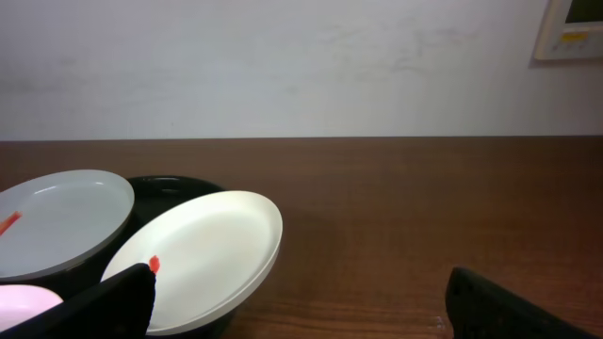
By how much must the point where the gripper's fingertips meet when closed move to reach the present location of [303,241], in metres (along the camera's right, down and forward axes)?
(0.006, 0.053, 0.271)

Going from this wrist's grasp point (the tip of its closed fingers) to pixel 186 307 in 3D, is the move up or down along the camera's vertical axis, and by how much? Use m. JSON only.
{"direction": "down", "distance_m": 0.093}

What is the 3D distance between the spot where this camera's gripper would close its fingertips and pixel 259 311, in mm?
218

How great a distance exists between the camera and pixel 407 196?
1.426 feet

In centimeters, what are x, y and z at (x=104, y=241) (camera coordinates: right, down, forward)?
(-22.9, 8.6, 35.6)

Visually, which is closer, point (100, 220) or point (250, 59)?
point (100, 220)

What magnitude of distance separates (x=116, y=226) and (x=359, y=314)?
12.18 inches

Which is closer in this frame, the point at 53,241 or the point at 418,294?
the point at 418,294

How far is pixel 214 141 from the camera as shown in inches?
25.57

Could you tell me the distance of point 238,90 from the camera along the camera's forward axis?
2.002 feet

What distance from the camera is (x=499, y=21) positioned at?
1.652 ft

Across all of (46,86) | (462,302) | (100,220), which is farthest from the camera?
(46,86)

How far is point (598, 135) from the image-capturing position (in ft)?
1.875

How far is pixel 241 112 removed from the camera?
630 millimetres

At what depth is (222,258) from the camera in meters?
0.332

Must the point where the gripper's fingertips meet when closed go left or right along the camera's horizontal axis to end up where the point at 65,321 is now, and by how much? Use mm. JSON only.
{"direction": "left", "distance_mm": 47}

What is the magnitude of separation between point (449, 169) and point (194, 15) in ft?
1.708

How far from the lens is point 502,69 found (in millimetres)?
537

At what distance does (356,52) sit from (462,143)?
26.1 centimetres

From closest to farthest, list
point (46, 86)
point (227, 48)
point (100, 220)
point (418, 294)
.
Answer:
1. point (418, 294)
2. point (100, 220)
3. point (227, 48)
4. point (46, 86)

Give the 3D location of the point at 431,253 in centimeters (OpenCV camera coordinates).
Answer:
(14.7, 9.4, 33.6)

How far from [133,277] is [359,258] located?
28.5cm

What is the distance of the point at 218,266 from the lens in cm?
32.2

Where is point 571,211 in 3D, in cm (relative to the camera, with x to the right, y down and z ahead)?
(34.7, 5.5, 38.5)

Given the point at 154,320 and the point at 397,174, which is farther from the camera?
the point at 397,174

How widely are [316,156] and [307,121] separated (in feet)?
0.328

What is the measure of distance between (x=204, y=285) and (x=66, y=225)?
237 millimetres
